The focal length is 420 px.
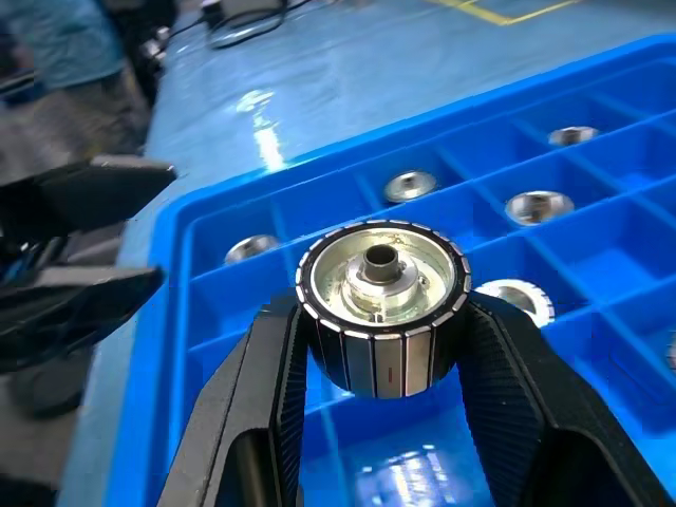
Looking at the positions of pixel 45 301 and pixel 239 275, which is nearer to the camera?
pixel 45 301

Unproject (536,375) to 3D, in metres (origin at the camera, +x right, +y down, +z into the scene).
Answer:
(0.032, 0.019, 0.065)

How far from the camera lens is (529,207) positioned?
21.6 centimetres

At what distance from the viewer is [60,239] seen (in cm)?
17.0

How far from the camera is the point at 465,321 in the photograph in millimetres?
86

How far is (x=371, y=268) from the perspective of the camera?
8.5cm

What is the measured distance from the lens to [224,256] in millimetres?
246

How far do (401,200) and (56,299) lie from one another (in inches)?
7.02

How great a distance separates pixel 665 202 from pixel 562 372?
180mm

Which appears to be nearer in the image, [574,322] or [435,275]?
[435,275]

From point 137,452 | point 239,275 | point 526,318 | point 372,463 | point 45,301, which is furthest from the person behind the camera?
point 239,275

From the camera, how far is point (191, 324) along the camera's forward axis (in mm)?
183

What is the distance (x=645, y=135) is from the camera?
0.223 m

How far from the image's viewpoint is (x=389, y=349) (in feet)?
0.255

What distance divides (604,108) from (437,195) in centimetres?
13.2

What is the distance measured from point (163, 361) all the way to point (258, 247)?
8.7cm

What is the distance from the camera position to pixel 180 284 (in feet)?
0.653

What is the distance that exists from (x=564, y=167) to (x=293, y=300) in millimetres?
194

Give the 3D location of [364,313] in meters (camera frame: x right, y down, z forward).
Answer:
(0.007, 0.012, 0.082)

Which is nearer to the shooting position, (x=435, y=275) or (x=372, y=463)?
(x=435, y=275)

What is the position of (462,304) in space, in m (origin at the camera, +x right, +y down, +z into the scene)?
(0.026, 0.010, 0.081)

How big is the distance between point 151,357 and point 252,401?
0.112m

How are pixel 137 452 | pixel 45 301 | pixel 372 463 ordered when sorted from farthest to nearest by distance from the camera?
pixel 372 463 → pixel 137 452 → pixel 45 301
